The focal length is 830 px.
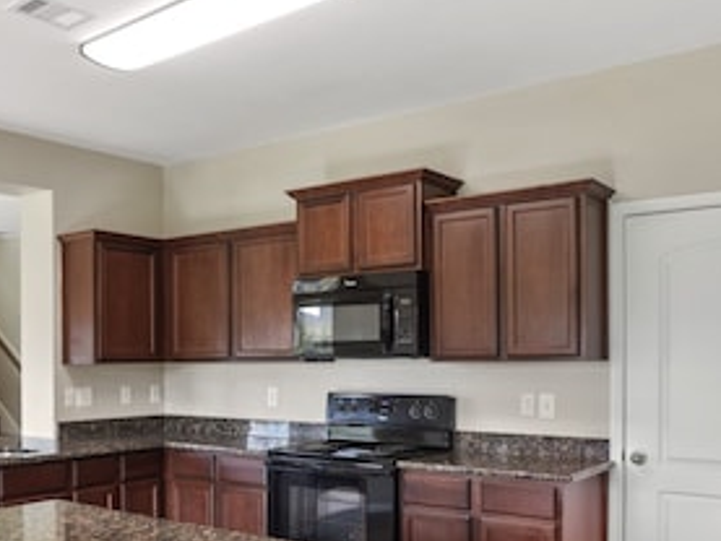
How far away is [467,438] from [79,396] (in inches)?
93.1

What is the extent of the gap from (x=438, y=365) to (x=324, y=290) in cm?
73

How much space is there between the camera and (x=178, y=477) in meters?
4.80

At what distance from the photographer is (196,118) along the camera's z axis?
15.2 ft

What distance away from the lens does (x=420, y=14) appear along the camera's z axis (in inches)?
134

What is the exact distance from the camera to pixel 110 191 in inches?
207

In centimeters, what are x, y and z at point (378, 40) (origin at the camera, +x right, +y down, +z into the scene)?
(5, -94, 363)

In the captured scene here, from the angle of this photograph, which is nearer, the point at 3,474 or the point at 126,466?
the point at 3,474

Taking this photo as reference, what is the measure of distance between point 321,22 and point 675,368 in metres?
2.15

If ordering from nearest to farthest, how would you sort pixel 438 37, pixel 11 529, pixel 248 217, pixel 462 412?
pixel 11 529 → pixel 438 37 → pixel 462 412 → pixel 248 217

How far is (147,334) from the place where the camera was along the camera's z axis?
16.8 feet

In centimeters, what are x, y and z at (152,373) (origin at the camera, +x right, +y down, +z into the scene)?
(-142, 70, 548)

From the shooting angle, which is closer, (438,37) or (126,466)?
(438,37)

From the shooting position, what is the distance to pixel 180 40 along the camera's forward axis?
3.22m

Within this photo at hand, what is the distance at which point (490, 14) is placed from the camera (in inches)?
136

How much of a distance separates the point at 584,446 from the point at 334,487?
1.20 metres

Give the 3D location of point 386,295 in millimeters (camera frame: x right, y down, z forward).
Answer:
(114, 136, 4253)

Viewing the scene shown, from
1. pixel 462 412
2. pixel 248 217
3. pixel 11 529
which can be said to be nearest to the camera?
pixel 11 529

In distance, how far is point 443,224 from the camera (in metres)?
4.19

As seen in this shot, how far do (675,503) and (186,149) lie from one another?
3.42 metres

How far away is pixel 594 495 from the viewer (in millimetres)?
3874

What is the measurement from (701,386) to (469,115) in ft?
5.71

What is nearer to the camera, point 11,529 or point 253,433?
point 11,529
